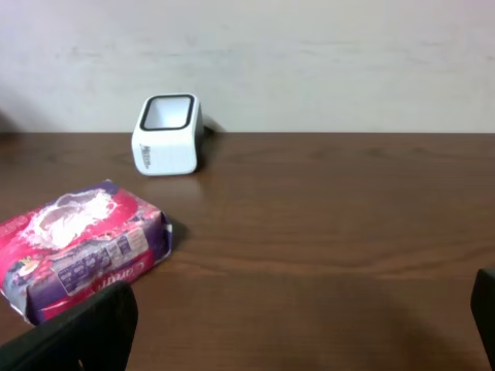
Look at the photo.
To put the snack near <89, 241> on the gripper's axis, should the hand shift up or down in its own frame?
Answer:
down
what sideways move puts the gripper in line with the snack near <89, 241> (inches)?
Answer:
left 6.9 in
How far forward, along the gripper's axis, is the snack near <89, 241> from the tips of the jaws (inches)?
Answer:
roughly 6.3 in
